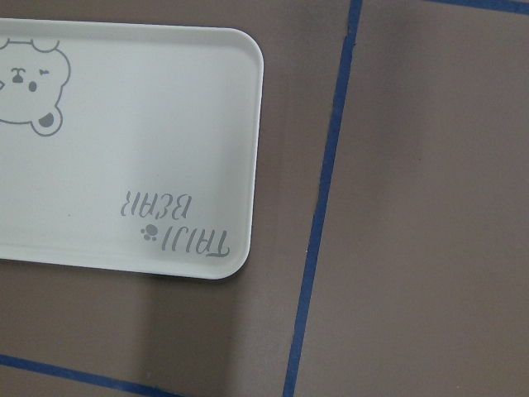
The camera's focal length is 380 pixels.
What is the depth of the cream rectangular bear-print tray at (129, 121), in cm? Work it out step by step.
Actual size ~ 22.5 cm
Edges: (121, 268), (132, 25)
Size in the image = sqrt((132 - 121)**2 + (268 - 25)**2) = 243 px
Distance from the camera = focal length * actual size / size in the image = 380 * 22.5 / 243 = 35.2 cm
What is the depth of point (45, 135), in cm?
36.2
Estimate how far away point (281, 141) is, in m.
0.347
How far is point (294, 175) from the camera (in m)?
0.347
